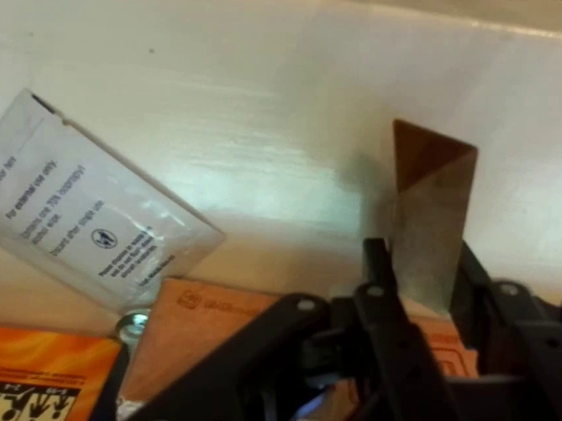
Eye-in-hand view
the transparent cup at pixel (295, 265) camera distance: Not in the image
